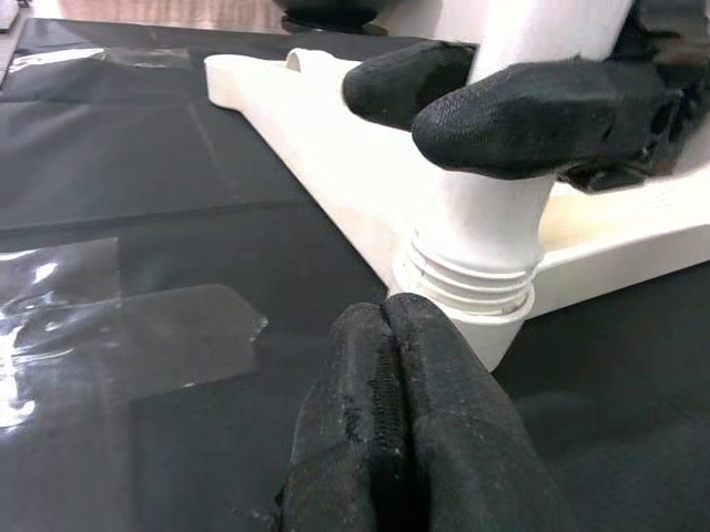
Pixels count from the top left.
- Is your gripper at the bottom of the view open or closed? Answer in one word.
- Closed
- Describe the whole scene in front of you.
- A black-covered work surface holds a long, cream-white tray-like object, with pieces of clear tape or film on the left. Another black robotic hand reaches in from the upper right and holds a white cylinder with ridges near its lower end. Dark gripper fingers are visible at the bottom of the view.
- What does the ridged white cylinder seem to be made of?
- White plastic
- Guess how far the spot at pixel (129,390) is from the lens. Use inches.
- The camera is 7.0 inches from the spot at pixel (129,390).
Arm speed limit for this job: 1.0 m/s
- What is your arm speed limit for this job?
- The arm speed limit is 1.0 m/s.
